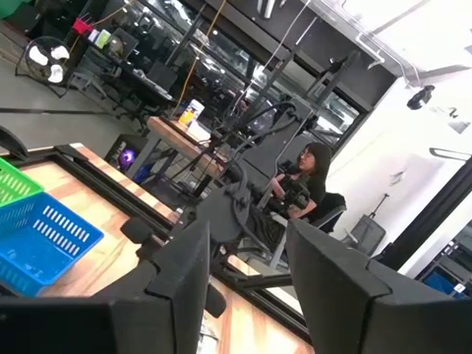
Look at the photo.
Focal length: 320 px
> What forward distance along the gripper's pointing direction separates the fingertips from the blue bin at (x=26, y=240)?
28.8 centimetres.
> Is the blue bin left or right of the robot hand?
Left.
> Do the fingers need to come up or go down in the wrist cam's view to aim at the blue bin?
In the picture, down.
